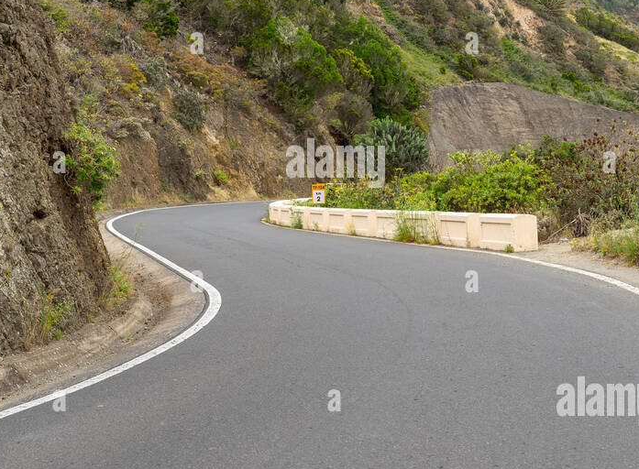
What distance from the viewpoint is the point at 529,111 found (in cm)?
6338

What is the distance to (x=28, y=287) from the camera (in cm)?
815

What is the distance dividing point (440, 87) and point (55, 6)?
99.4 feet

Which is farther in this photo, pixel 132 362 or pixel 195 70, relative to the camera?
pixel 195 70

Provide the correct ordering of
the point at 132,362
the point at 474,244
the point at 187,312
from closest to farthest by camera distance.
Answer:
the point at 132,362, the point at 187,312, the point at 474,244

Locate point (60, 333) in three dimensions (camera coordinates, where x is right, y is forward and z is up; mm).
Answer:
(-2596, 8443, -991)

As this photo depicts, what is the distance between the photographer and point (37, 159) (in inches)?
357

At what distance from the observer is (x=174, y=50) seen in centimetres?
4668

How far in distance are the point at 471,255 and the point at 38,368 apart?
1013 cm

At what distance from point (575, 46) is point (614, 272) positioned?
68483mm

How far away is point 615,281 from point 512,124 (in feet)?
174

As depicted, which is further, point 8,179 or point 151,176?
point 151,176

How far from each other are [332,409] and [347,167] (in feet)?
139

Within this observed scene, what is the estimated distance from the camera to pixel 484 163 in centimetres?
2022

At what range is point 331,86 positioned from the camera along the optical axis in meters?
51.9

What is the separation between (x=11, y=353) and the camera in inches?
295

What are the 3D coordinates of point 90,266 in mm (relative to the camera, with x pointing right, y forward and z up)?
(-2752, 10098, -374)

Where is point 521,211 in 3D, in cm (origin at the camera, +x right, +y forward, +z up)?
(446, 1833, 52)

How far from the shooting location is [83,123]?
1038 cm

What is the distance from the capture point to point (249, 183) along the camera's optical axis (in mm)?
45857

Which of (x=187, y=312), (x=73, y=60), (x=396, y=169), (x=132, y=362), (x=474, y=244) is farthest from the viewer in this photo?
(x=73, y=60)

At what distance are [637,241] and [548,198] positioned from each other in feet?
15.1

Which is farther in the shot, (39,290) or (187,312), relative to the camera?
(187,312)
